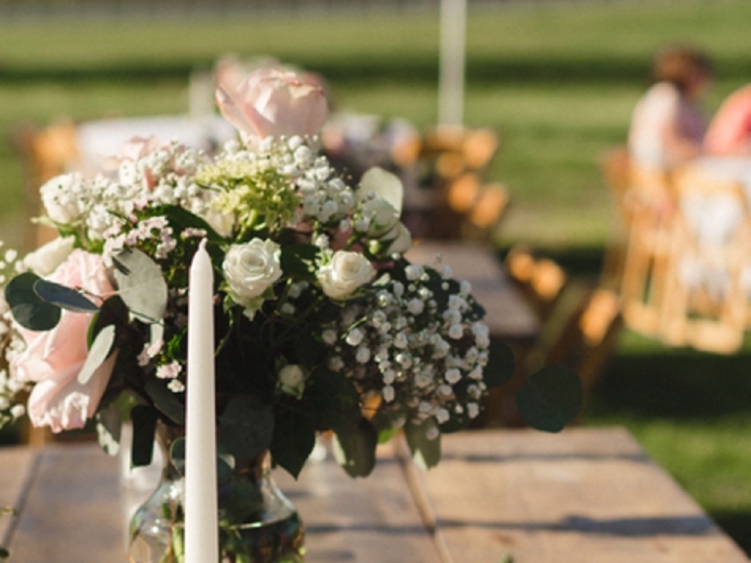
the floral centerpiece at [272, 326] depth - 1.48m
